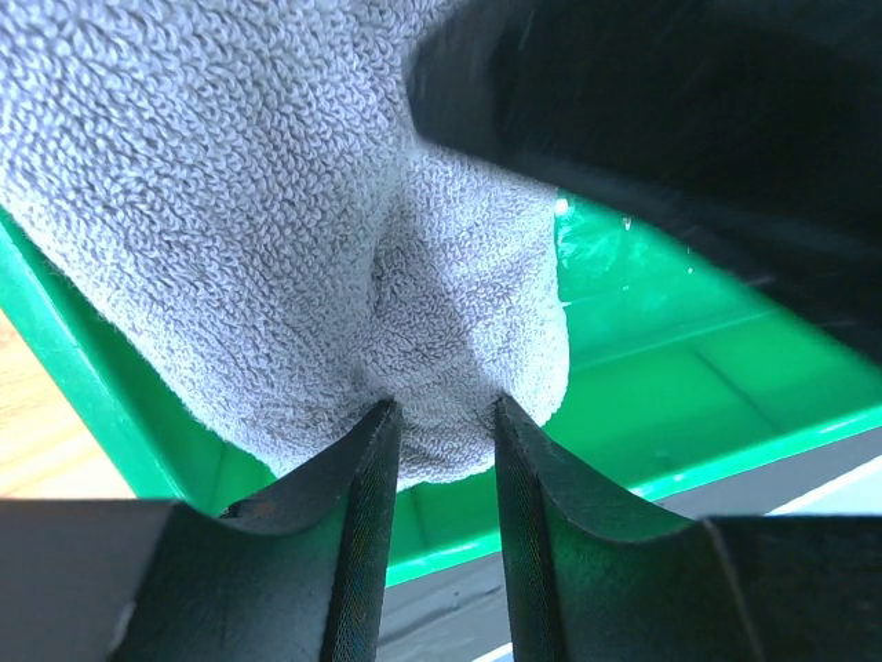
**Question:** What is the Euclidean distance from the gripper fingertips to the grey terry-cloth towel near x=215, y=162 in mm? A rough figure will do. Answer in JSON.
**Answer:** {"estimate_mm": 88}

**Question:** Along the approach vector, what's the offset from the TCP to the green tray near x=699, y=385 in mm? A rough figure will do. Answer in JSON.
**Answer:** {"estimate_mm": 36}

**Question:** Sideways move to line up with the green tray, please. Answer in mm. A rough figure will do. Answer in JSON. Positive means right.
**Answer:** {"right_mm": 95}

